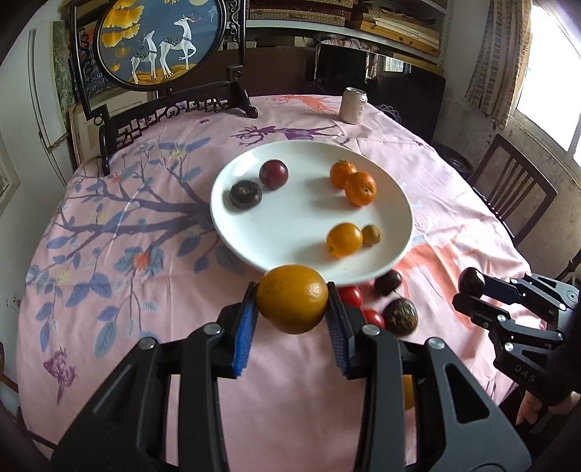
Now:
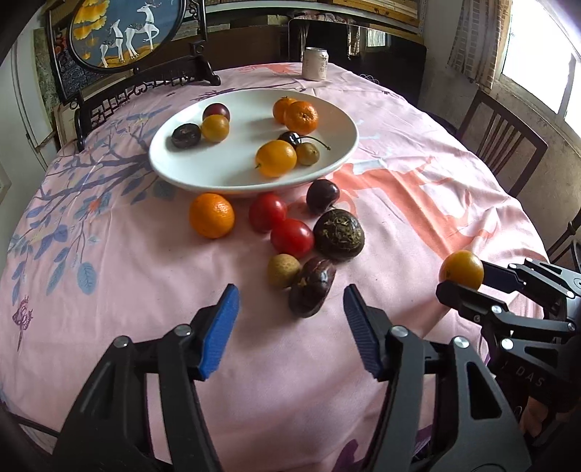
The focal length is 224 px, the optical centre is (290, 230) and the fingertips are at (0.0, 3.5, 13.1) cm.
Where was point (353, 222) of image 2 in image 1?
[412, 308]
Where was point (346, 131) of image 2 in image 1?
[403, 212]
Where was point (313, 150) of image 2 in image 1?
[378, 233]
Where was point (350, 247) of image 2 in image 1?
[410, 330]
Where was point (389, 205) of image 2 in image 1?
[431, 282]
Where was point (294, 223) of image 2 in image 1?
[369, 312]
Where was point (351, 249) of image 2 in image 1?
[410, 331]
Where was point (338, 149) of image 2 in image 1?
[396, 229]
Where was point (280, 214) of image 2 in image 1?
[358, 303]
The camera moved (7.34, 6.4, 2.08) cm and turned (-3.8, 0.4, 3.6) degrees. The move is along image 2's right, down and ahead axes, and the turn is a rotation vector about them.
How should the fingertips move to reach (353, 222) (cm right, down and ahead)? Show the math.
In image 1: (412, 308)
Lens distortion: too large to triangulate
Depth ≈ 16.8 cm
Right of the camera = (x - centre x) · depth / focal length = (353 - 290) · 16.8 / 224 = 4.7 cm
Down from the camera = (y - centre y) · depth / focal length = (222 - 230) · 16.8 / 224 = -0.6 cm
From the fingertips = (right, down, depth) - fingertips = (4.7, -0.6, 16.8) - (0.0, 3.5, 13.1) = (4.7, -4.1, 3.7) cm
Is that point where the fingertips would close? no
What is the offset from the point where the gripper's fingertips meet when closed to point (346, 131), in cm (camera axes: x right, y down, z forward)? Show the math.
In image 1: (403, 212)
Lens distortion: too large to triangulate
Depth ≈ 25.1 cm
Right of the camera ≈ 6.9 cm
Down from the camera ≈ -12.2 cm
From the fingertips = (right, down, depth) - fingertips = (6.9, -12.2, 25.1) - (0.0, 3.5, 13.1) = (6.9, -15.7, 12.0) cm
Is that point where the fingertips would close? no
